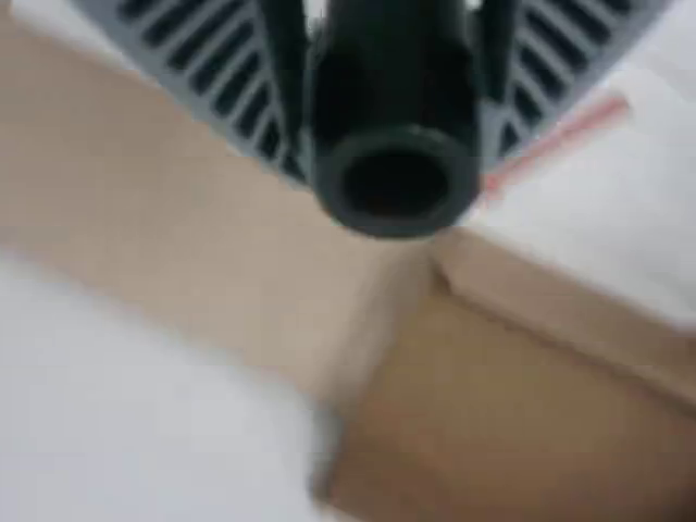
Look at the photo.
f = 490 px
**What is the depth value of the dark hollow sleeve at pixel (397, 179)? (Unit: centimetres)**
8.5 centimetres

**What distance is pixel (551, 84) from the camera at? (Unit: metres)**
0.069 metres

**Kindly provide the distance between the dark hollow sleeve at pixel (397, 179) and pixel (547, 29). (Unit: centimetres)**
3.2 centimetres

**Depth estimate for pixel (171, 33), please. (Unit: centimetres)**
6.1 centimetres

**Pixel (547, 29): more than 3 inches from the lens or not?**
nope

